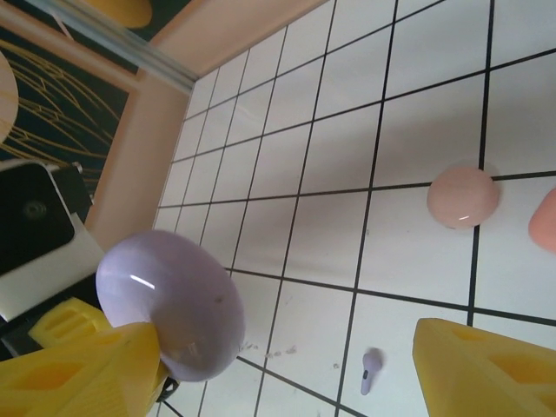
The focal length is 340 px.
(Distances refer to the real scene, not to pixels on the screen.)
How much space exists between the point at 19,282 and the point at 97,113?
66.4 cm

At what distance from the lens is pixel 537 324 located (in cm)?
21.7

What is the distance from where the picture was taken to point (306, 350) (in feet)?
1.113

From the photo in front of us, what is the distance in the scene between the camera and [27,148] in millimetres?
622

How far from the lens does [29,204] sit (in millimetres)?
145

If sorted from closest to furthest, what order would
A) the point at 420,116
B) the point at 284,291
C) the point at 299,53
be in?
1. the point at 420,116
2. the point at 284,291
3. the point at 299,53

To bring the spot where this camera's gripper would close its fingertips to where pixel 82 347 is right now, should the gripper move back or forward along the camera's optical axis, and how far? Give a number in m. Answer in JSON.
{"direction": "back", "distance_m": 0.017}

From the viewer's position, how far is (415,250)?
0.290m

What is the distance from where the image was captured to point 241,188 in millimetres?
511

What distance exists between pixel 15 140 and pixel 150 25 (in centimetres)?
33.5

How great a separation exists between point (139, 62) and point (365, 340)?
74.1 cm

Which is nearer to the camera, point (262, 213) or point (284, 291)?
point (284, 291)

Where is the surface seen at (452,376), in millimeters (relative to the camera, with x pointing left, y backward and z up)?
(-38, -73, -36)

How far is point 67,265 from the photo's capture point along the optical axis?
6.10 inches

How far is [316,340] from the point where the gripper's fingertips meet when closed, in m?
0.261

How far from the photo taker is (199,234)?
56.1cm

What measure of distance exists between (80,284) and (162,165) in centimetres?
65.2

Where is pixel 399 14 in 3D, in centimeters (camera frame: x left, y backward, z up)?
(-13.7, -38.3, 22.3)

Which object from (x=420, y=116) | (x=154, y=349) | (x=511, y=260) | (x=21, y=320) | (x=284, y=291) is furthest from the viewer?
(x=284, y=291)

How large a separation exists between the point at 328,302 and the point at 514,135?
0.212 meters

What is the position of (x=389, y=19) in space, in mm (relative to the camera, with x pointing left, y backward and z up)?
(-129, -392, 222)

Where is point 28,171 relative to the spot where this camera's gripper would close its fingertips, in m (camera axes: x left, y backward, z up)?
(0.108, -0.051, 0.052)

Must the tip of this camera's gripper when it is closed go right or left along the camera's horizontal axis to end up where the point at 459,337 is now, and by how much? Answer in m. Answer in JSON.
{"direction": "right", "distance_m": 0.039}

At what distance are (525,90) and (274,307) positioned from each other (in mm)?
308

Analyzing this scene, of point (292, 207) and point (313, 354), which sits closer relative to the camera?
point (313, 354)

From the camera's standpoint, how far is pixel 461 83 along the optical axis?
0.304m

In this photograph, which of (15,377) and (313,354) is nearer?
(15,377)
